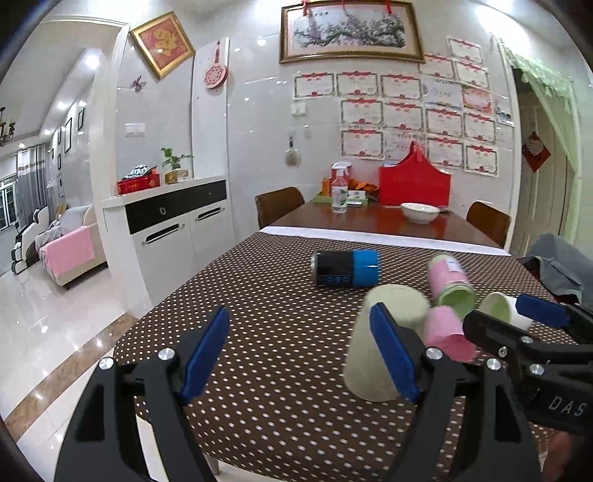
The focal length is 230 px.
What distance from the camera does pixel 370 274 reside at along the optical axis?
37.1cm

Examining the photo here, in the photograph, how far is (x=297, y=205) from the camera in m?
1.222

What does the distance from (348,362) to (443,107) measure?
5.099 feet

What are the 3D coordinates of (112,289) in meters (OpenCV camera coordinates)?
(-1.825, 0.395, 1.659)

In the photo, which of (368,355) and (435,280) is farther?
(435,280)

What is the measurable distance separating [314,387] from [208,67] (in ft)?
6.873

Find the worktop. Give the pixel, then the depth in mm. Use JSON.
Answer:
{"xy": [282, 334], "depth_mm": 297}

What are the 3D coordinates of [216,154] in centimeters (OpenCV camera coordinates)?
(-63.6, -73.4, 158.1)

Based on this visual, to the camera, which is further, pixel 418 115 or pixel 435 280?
pixel 418 115

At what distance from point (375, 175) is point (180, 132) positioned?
1.491m

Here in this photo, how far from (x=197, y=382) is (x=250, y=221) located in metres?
1.702

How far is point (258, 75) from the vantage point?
128.5cm

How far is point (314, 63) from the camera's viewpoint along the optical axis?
115.5cm

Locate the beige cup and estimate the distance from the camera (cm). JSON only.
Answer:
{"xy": [365, 358], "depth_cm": 18.0}

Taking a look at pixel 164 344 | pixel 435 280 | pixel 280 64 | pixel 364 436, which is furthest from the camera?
pixel 280 64

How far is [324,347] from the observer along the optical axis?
27.0cm

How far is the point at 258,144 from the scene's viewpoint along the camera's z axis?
1487mm

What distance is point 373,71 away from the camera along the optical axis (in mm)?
1071

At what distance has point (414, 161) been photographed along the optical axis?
104.2cm
